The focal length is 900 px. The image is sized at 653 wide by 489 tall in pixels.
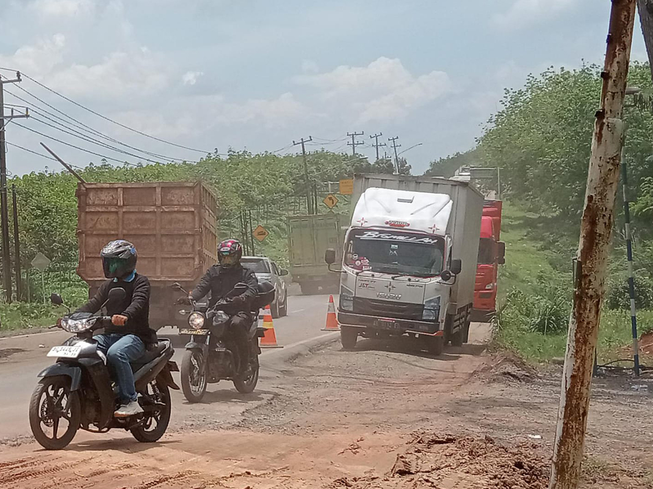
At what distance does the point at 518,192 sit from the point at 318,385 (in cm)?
6037

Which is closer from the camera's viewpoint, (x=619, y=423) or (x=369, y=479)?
(x=369, y=479)

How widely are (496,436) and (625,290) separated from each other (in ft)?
74.6

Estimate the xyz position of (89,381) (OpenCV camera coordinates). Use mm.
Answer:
(-1862, 1075, 7044)

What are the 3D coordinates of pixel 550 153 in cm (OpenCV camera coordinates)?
(1176, -480, 4740)

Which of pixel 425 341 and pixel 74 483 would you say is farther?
pixel 425 341

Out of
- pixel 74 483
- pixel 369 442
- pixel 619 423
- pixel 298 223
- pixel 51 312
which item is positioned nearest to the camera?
pixel 74 483

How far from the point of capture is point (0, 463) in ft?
20.4

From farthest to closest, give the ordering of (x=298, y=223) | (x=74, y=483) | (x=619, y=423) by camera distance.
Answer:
(x=298, y=223) > (x=619, y=423) > (x=74, y=483)

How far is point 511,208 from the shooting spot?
71724 mm

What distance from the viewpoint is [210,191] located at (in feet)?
62.2

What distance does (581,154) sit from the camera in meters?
41.9

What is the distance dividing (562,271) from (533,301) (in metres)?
15.7

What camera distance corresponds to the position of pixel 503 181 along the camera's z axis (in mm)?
74158

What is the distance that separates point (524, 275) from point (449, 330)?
2193 centimetres

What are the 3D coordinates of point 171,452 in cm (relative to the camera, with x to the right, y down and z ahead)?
(-120, 161, 694)

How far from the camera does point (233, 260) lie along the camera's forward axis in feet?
35.0

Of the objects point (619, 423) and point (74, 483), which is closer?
point (74, 483)

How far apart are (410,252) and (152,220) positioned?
518 cm

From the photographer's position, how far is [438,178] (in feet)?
58.8

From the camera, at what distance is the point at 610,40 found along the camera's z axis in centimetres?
378

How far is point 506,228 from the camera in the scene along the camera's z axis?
6228 cm

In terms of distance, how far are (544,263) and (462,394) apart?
3388cm
